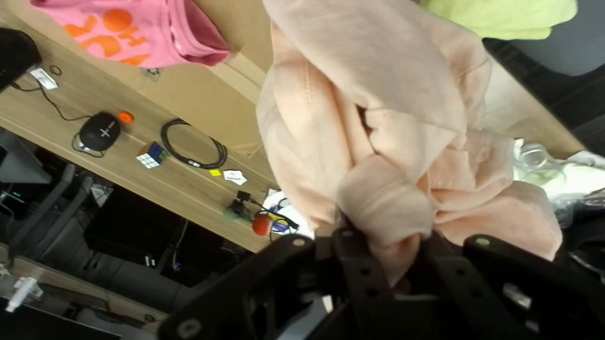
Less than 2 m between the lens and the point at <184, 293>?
No.
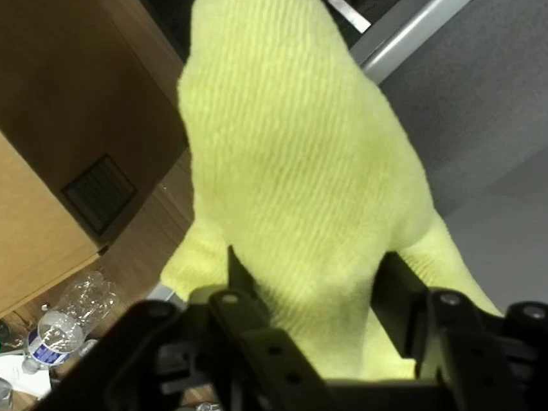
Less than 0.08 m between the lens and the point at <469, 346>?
No.
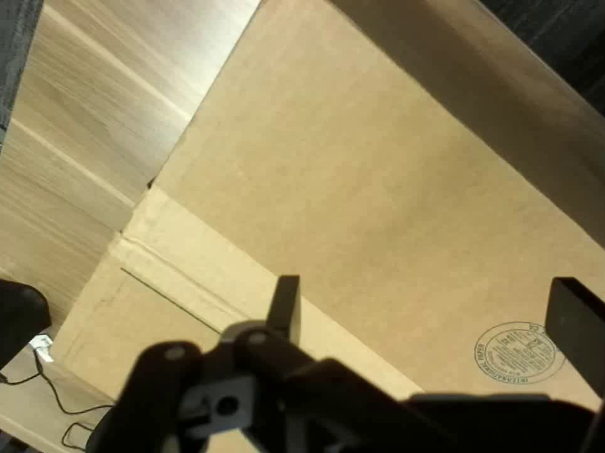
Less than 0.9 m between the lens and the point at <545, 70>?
Yes.
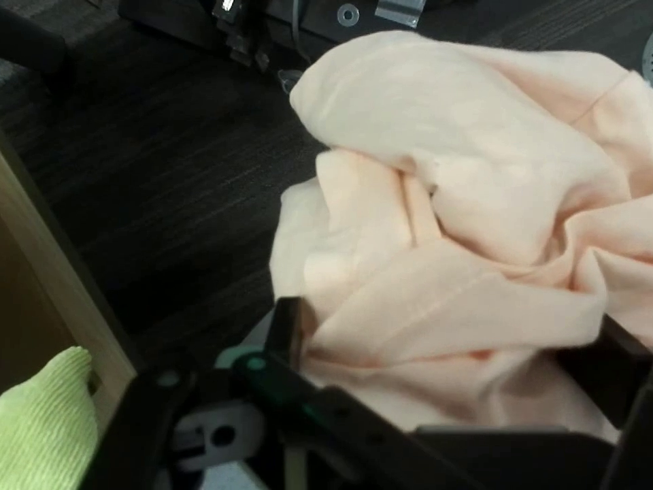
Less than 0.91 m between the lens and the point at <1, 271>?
Yes.
